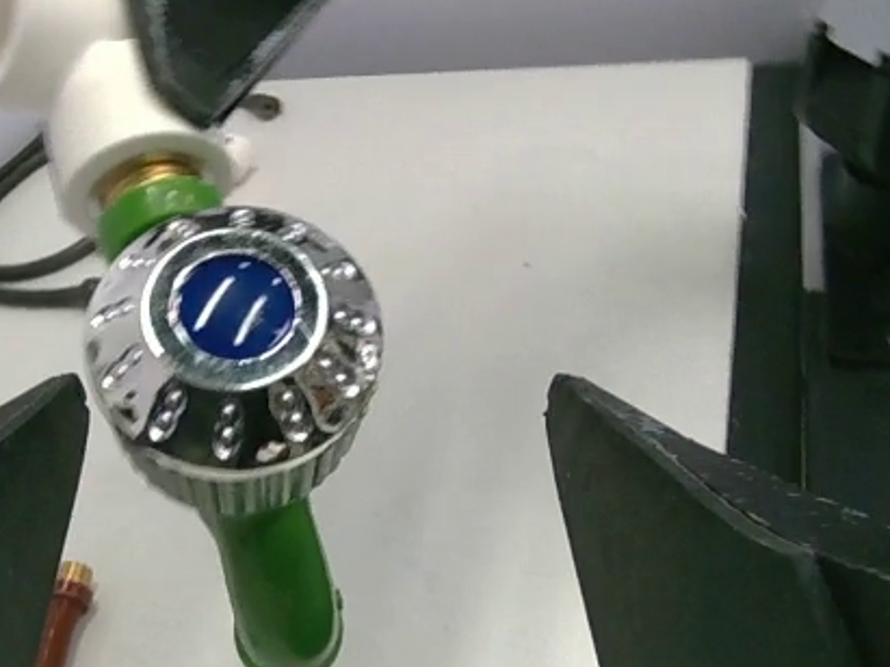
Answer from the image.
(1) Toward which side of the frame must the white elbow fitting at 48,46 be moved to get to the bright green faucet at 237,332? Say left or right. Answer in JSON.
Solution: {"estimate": "right"}
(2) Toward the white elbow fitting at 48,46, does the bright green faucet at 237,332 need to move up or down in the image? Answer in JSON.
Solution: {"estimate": "up"}
